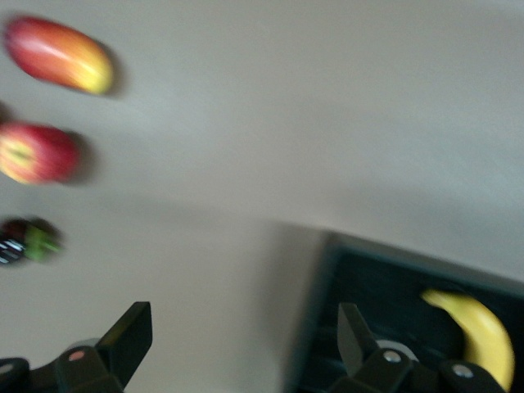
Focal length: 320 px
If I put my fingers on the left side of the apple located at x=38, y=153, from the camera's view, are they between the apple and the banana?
no

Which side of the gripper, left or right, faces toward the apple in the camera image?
left

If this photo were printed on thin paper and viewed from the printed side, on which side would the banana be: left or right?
right

